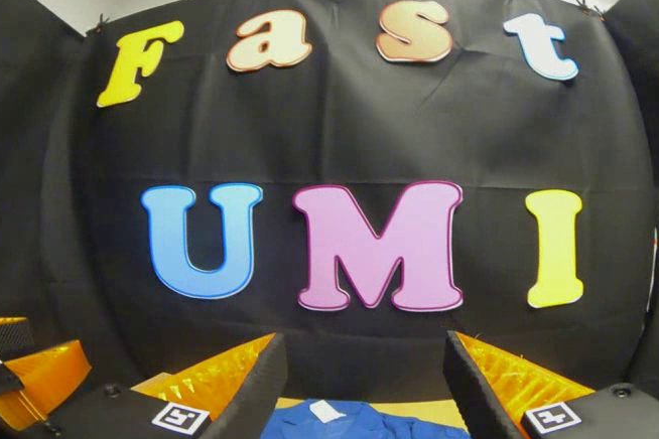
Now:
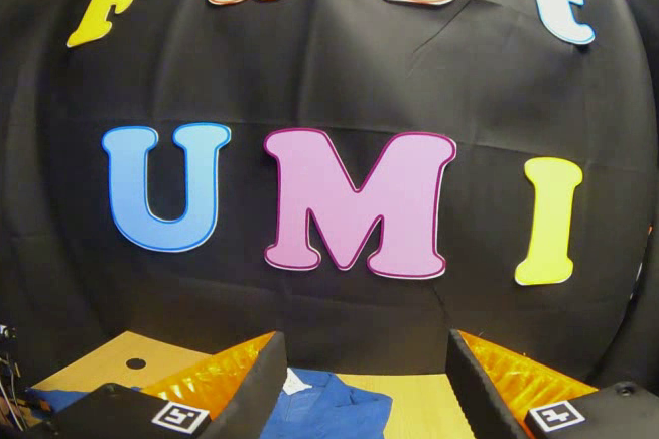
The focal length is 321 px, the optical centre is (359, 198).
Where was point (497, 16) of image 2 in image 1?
[486, 65]
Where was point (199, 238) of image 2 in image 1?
[237, 285]
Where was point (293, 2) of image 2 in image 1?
[306, 67]
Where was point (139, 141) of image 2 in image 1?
[177, 200]
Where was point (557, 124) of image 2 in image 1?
[552, 158]
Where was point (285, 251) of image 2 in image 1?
[317, 294]
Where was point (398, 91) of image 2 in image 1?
[406, 145]
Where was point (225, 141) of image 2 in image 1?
[257, 199]
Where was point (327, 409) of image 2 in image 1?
[361, 432]
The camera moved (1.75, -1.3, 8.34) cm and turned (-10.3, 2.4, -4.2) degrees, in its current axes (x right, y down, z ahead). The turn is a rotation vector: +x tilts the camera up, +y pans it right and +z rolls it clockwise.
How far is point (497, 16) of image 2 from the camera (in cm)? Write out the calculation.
In image 1: (486, 65)
Lens distortion: too large to triangulate
Depth by eye ≈ 61.1 cm
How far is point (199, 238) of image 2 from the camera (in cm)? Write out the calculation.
In image 1: (237, 285)
Lens distortion: too large to triangulate
Depth by eye ≈ 64.4 cm
